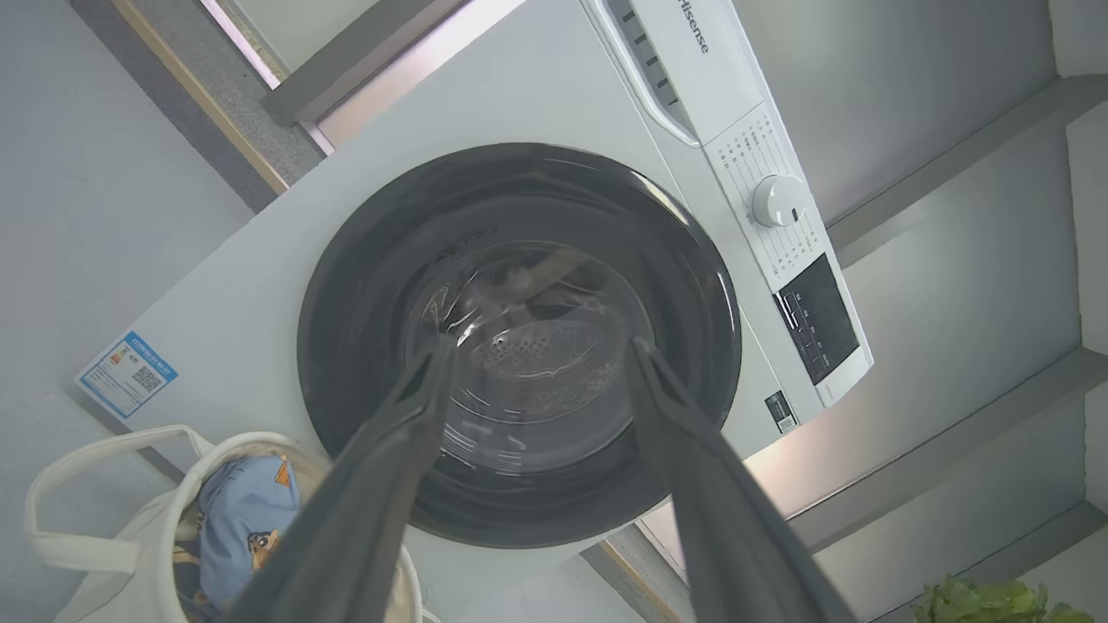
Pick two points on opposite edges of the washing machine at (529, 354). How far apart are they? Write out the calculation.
Actual span ≈ 53.1 cm
Edges: (357, 134), (650, 508)
Apparent span = √((650 - 357)² + (508 - 134)²) = 475 px
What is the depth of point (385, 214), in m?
0.404
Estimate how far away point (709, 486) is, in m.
0.067
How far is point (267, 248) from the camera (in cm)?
42.8
